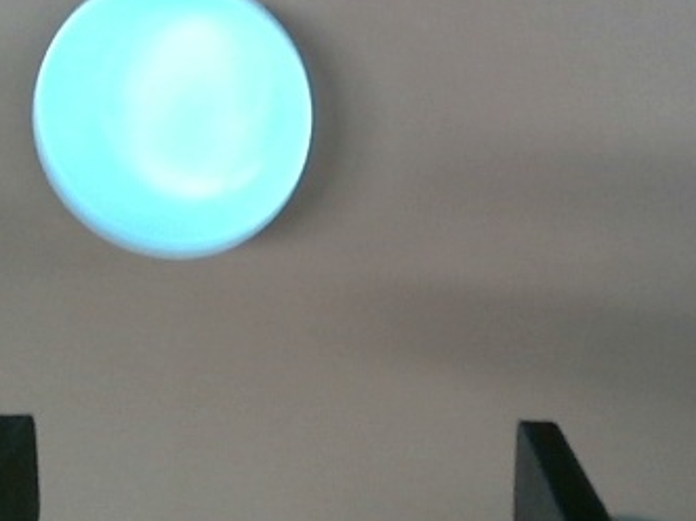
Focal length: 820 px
**Question:** What horizontal-and-vertical displacement aligns the gripper with the light blue bowl at column 171, row 95?
[1] 66 millimetres right, 56 millimetres up
[2] 66 millimetres left, 56 millimetres down
[3] 66 millimetres left, 56 millimetres up
[4] 66 millimetres right, 56 millimetres down
**Answer:** [3]

**Question:** Tell me how much farther the gripper must advance to line up with the light blue bowl at column 171, row 95.
[1] 1833 millimetres
[2] 918 millimetres
[3] 230 millimetres
[4] 460 millimetres
**Answer:** [3]

